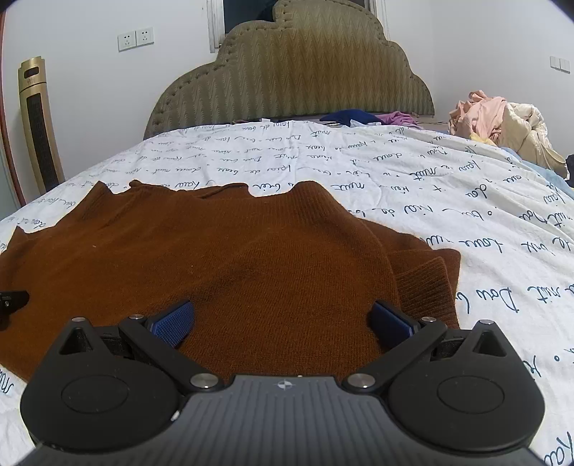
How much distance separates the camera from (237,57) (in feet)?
3.447

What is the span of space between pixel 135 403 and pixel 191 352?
0.272 ft

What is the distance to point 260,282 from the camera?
0.171m

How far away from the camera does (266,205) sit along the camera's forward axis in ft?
0.888

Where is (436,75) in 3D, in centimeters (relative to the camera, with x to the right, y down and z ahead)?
(128.4, -137.6, 165.7)

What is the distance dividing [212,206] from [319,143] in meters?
0.318

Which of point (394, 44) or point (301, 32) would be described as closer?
point (301, 32)

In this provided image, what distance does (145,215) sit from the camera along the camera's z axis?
0.861 feet

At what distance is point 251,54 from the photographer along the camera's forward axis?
107.2 cm

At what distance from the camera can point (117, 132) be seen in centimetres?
99.3

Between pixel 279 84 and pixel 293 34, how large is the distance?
310mm

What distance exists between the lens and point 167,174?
1.316 feet

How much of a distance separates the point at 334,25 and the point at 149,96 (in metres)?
1.088

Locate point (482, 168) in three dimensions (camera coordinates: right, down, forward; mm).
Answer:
(329, -117, 341)

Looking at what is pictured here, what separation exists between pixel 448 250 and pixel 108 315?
240 mm

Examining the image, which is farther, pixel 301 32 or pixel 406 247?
pixel 301 32

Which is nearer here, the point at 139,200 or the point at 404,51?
the point at 139,200

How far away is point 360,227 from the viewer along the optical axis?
21.6 centimetres

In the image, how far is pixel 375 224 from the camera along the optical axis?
9.14 inches

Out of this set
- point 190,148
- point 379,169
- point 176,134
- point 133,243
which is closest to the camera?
point 133,243

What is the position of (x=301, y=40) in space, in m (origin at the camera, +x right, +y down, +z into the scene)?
(0.092, -1.059, 1.133)

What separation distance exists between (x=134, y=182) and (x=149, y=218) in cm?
9.1

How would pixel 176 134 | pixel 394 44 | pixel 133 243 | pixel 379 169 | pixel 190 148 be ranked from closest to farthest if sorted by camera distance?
1. pixel 133 243
2. pixel 379 169
3. pixel 190 148
4. pixel 176 134
5. pixel 394 44
